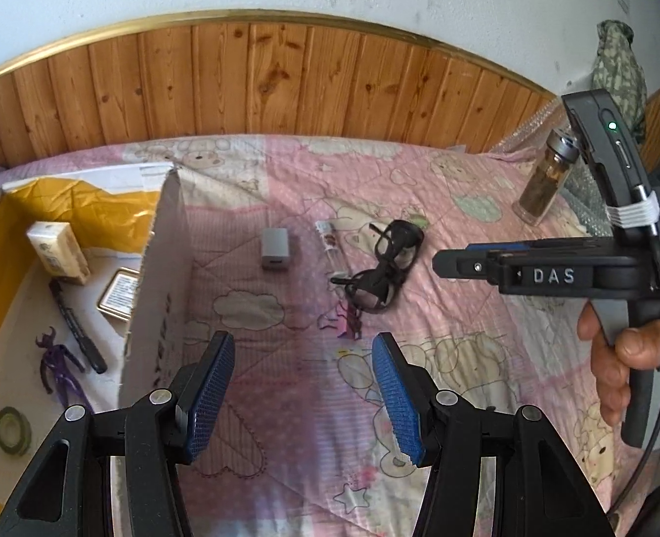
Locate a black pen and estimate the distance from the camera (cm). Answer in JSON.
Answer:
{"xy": [75, 327], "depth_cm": 21.1}

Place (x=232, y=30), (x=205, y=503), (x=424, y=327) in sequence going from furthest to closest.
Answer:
(x=232, y=30)
(x=424, y=327)
(x=205, y=503)

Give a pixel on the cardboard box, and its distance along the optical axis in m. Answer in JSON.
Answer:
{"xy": [162, 277], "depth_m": 0.181}

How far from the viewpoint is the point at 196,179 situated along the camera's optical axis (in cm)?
39.3

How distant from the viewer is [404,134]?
0.575 m

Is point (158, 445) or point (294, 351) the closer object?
point (158, 445)

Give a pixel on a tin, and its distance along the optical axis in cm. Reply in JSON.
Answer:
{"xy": [120, 292], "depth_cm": 20.9}

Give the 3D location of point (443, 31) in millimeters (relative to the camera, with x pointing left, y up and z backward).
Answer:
(-224, 432, -411)

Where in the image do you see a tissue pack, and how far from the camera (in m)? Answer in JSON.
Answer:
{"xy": [58, 253], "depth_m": 0.209}

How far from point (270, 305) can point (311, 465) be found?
154 millimetres

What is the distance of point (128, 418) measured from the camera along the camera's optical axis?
0.201 feet

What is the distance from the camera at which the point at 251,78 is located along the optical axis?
0.421m

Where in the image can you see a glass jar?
[548,178]

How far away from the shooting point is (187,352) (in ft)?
0.794

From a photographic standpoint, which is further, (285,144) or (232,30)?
(285,144)

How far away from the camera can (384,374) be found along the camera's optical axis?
105 mm

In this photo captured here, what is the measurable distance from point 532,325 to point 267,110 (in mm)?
530

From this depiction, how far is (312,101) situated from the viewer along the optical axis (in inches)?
18.87

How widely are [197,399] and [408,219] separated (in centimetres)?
38.7

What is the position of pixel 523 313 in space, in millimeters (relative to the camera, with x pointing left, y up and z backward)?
(-257, -60, -342)

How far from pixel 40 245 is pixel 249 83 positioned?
1.306ft

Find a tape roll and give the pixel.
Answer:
[12, 428]

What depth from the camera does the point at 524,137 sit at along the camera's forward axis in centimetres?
60.3
